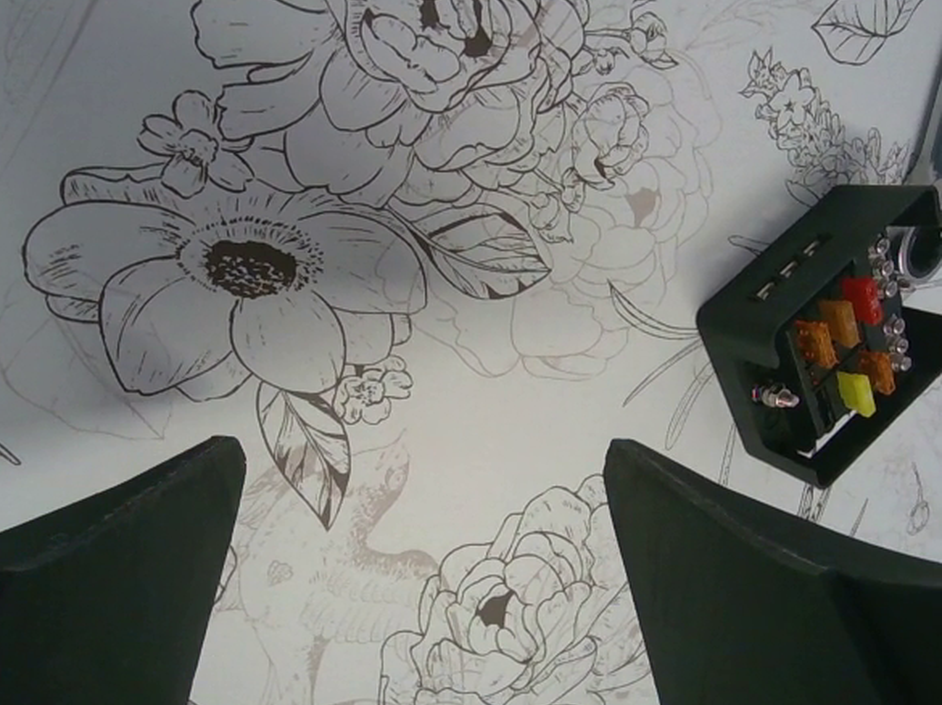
**Question:** Which is nearer to the fingers' tips: the yellow fuse at (854, 387) or the black fuse box at (822, 356)?
**Answer:** The black fuse box.

